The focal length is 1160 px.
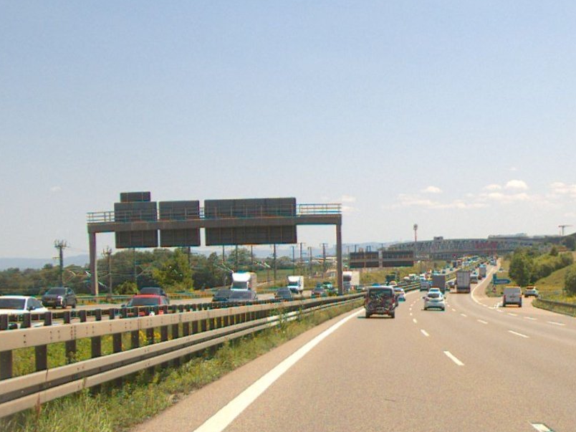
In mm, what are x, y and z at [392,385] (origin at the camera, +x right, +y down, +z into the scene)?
(1810, 2804, 19981)

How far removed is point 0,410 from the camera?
33.7ft

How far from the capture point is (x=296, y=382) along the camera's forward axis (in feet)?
67.8

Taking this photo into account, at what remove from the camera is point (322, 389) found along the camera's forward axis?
19.0 metres

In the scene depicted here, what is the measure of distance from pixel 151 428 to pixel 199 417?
1.24m

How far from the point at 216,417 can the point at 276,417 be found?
0.75 meters

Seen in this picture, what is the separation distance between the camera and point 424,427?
13.7 meters

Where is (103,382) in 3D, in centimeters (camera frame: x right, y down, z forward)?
(-225, 194, 1428)

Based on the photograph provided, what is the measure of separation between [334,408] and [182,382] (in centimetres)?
411

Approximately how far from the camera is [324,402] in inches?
659

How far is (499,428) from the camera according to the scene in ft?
44.9

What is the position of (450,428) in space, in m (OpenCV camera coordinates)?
(1.92, 2.40, 13.47)

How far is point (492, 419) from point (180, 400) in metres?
5.03

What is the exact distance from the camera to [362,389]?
19084mm

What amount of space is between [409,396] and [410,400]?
0.76 m

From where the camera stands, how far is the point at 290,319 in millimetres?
46006

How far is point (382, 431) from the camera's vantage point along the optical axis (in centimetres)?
1333
